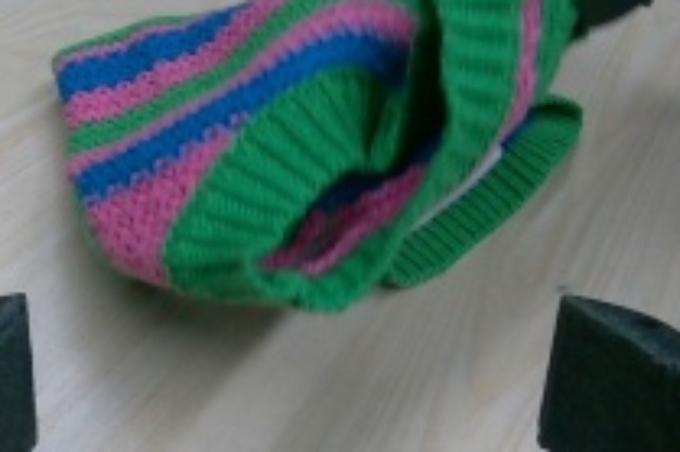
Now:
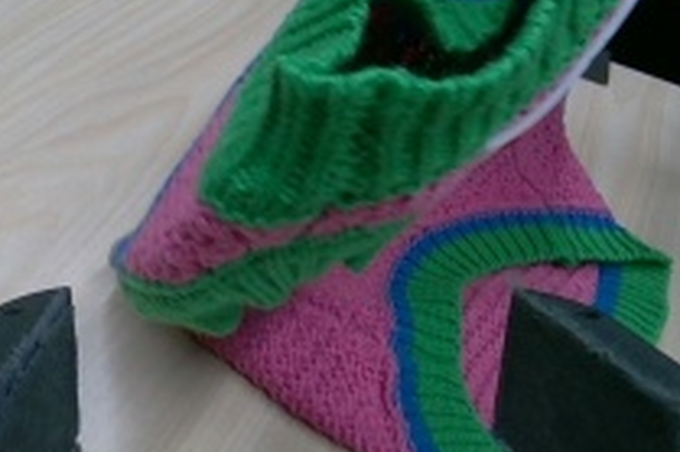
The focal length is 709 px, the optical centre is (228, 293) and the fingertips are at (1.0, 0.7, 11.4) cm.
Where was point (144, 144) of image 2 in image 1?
[193, 5]
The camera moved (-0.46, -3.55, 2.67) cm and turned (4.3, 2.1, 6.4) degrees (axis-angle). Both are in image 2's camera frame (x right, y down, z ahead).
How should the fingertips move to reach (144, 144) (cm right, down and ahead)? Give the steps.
Match in image 1: (193, 5)
Lens distortion: small
Without the rotation = (193, 5) rotated by (-4.3, -2.1, -6.4) degrees = (140, 71)
Shift in y = 71 - 144 = -73 px
Pixels from centre = 71 - 293 = -222 px
Depth = (focal length × move down - pixels from centre × move ahead) / shift = (709 × (-3.55) - (-222) × 2.67) / (-73) = (-2516.95 - (-592.74)) / (-73) = -1924.21 / (-73) = 26.4 cm
Right of the camera = (x - centre x) × depth / focal length = (144 - 228) × 26.4 / 709 = -3.1 cm
Down from the camera = (y - centre y) × depth / focal length = (144 - 293) × 26.4 / 709 = -5.5 cm
Offset = (right, down, depth) - fingertips = (-3.1, -5.5, 26.4) - (1.0, 0.7, 11.4) = (-4.1, -6.2, 15.0) cm
Between the fingers? no
